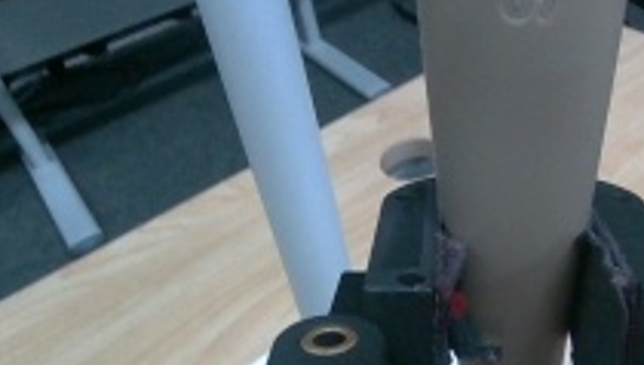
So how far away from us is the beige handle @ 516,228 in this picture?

0.081 m.

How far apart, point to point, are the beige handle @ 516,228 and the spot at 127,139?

1.734 m.

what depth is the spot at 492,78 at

0.072 m.

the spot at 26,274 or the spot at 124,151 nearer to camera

The spot at 26,274.

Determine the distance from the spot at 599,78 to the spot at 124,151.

1.705 m.

